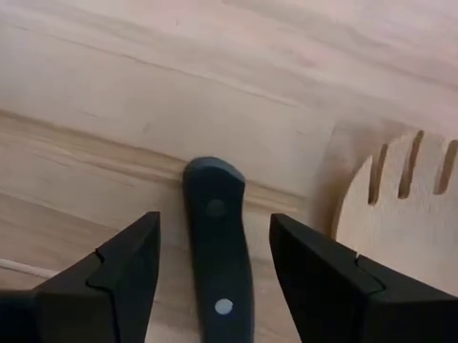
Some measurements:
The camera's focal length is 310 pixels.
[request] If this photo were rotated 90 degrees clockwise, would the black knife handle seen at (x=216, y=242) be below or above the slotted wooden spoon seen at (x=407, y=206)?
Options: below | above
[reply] above
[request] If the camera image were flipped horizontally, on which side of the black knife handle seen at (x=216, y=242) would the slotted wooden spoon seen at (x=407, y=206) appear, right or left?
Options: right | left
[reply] left
